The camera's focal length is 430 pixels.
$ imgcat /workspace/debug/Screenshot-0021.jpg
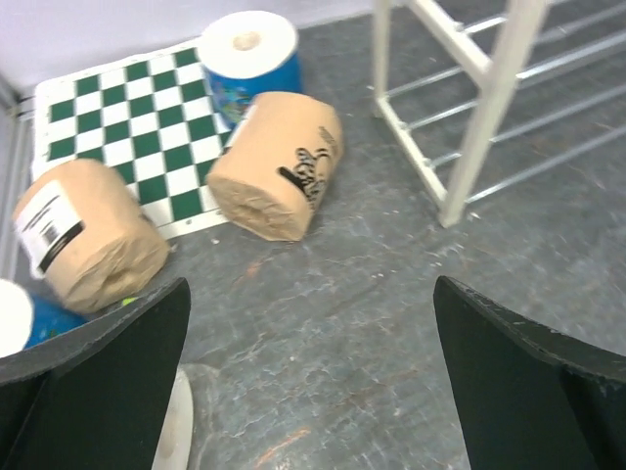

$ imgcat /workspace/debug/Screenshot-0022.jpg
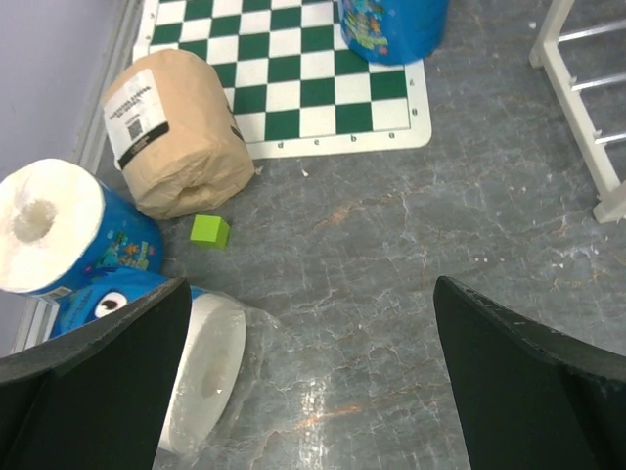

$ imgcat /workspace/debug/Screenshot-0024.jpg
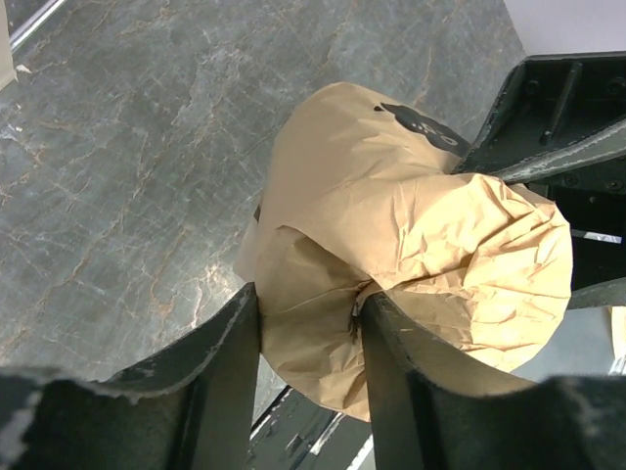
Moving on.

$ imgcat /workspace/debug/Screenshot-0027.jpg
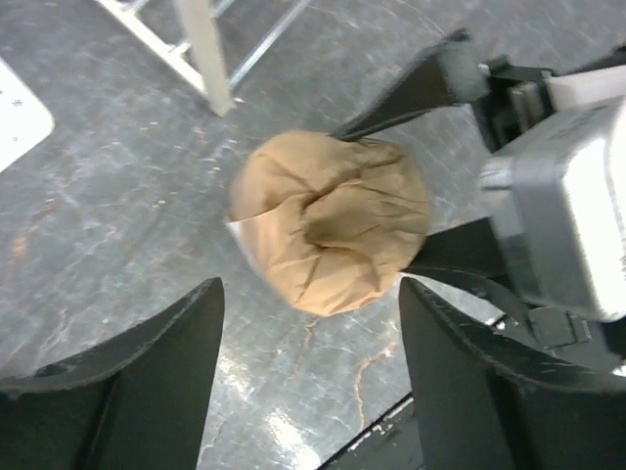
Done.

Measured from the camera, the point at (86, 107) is 407 mm away.
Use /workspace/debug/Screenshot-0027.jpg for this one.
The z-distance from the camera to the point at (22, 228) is 392 mm.
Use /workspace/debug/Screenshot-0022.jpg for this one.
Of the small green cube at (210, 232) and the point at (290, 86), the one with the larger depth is the point at (290, 86).
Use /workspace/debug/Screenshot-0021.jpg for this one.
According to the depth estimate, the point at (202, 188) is 506 mm from the camera.
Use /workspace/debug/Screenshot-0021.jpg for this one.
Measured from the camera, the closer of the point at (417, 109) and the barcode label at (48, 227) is the barcode label at (48, 227).
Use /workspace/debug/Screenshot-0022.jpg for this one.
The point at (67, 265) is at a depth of 306 mm.
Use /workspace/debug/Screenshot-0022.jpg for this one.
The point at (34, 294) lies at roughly 310 mm from the camera.
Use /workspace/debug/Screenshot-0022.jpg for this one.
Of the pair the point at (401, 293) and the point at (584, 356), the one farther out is the point at (401, 293).
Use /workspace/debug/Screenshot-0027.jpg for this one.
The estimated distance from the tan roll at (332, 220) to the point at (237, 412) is 258 mm.
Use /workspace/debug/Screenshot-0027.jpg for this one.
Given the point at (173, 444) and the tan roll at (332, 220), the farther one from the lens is the tan roll at (332, 220).
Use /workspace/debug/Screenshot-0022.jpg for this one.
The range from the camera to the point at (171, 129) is 338 mm.
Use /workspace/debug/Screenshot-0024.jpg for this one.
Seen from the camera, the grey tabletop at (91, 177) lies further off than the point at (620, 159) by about 133 mm.
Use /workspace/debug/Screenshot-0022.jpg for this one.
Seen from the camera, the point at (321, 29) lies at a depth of 479 mm.
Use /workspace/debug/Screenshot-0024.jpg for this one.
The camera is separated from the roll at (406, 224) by 121 mm.
